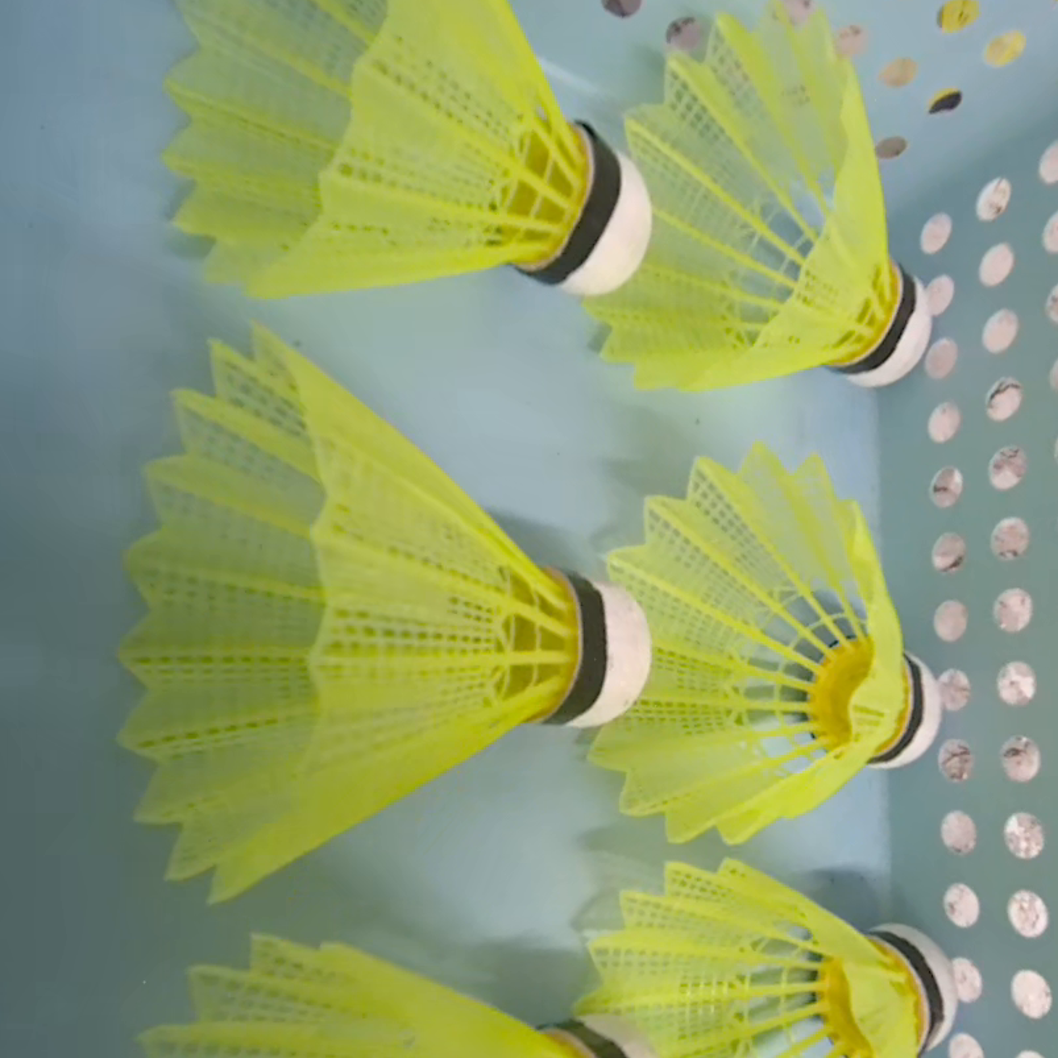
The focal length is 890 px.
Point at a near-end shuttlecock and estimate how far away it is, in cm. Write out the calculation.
Pixel: (788, 696)
Endpoints: (666, 498), (803, 812)
Size in pixels = √((803 − 666)² + (812 − 498)²) = 343 px
Actual size ≈ 6.2 cm
Distance from the camera = focal length × actual size / size in pixels = 890 × 6.2 / 343 = 16.1 cm
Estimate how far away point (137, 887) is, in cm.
13.0
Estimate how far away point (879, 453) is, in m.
0.219
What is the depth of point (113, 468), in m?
0.134
